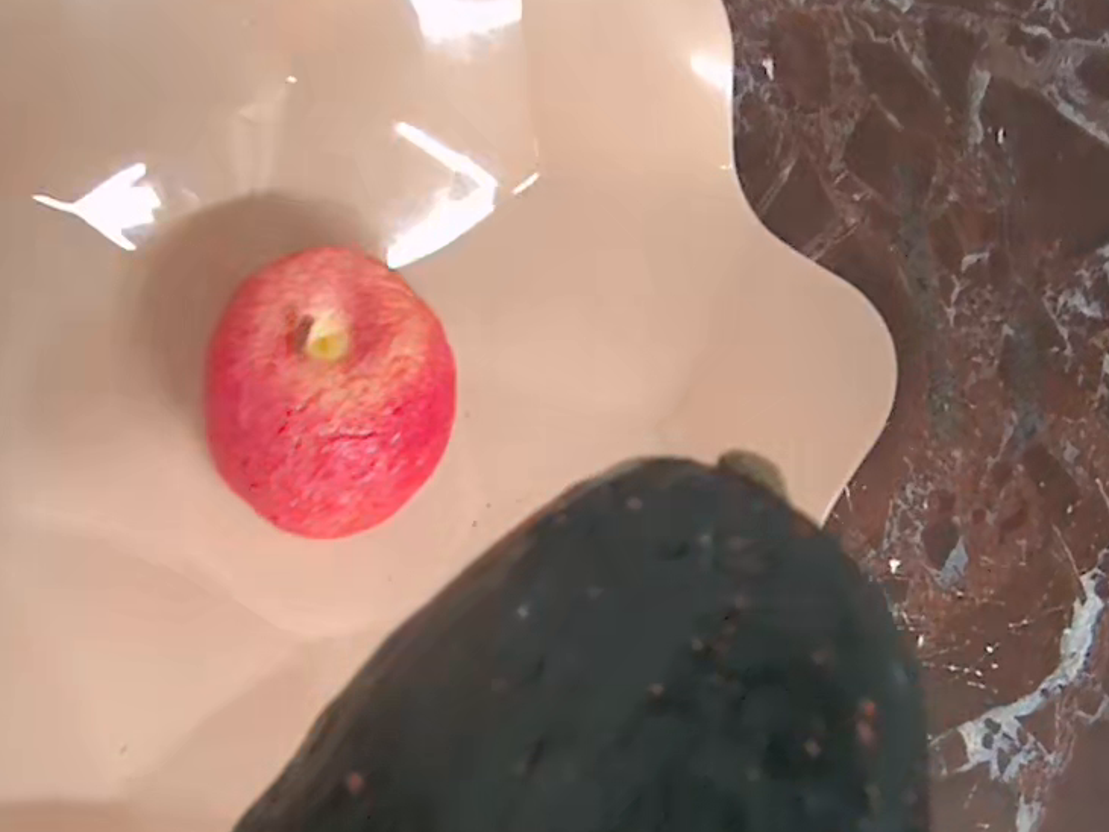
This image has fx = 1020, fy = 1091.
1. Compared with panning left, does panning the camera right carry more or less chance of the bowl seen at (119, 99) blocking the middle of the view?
less
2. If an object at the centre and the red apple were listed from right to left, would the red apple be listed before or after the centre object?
after
